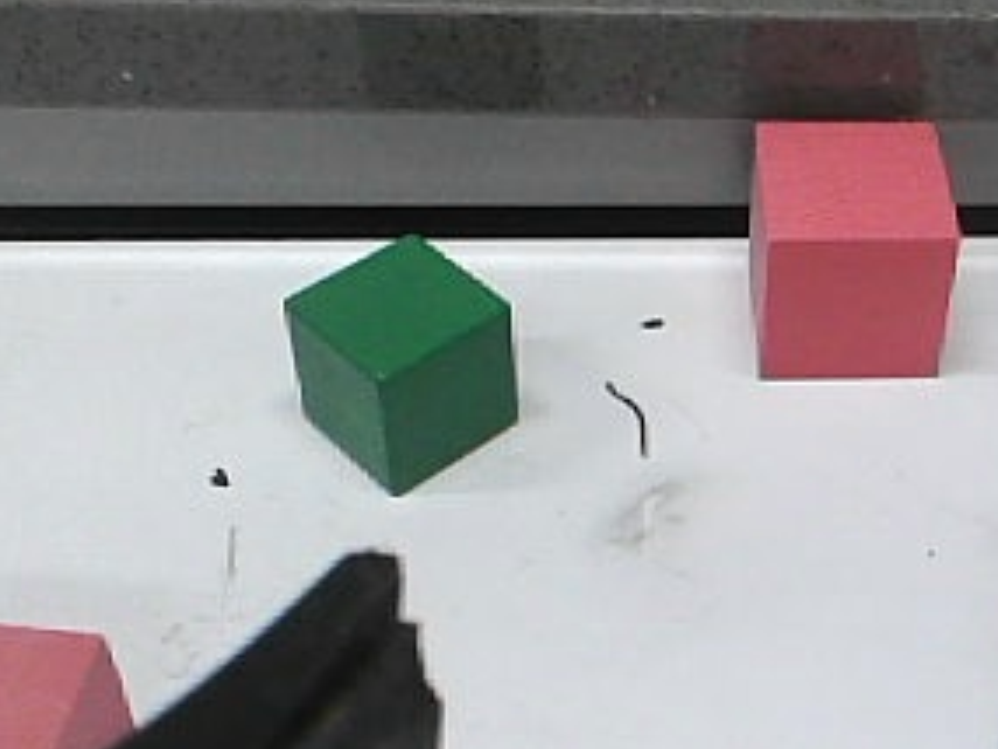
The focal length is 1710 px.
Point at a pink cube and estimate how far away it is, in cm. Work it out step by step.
Pixel: (856, 222)
Opposite edges: (854, 124), (854, 376)
Size in the image = 376 - 124 = 252 px
Actual size ~ 8.1 cm
Depth = focal length * actual size / size in the image = 1710 * 8.1 / 252 = 55.0 cm
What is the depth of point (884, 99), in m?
0.568
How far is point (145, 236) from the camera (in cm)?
59.0
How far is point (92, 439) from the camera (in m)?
0.518
